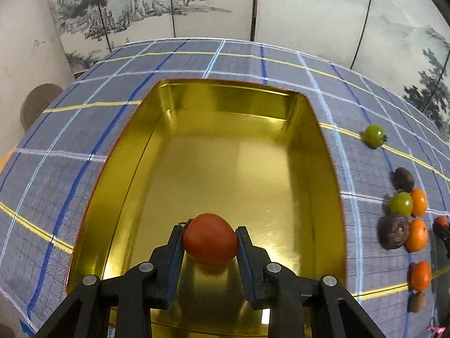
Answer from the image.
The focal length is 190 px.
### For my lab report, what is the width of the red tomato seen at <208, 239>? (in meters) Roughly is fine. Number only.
0.03

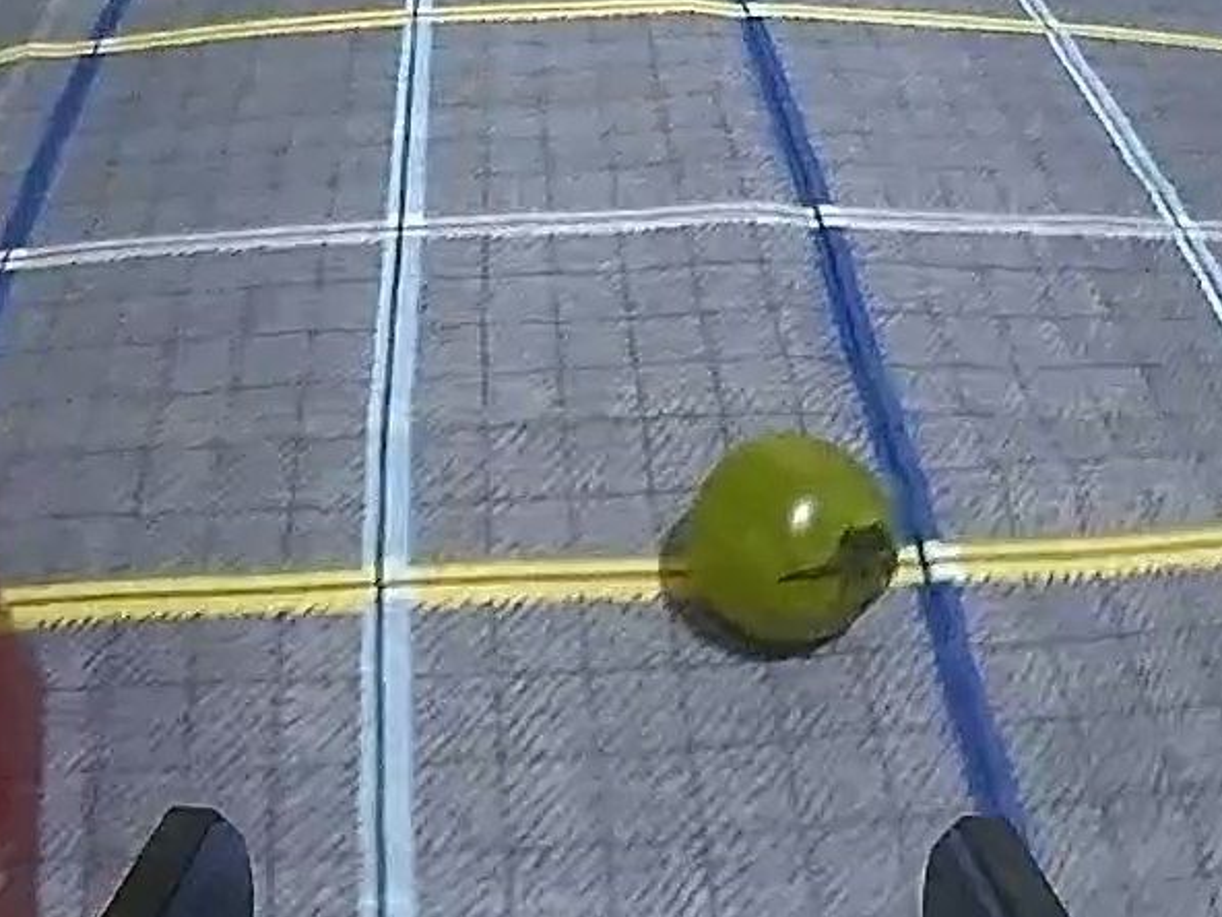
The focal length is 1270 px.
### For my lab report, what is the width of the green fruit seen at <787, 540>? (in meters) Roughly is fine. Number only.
0.03

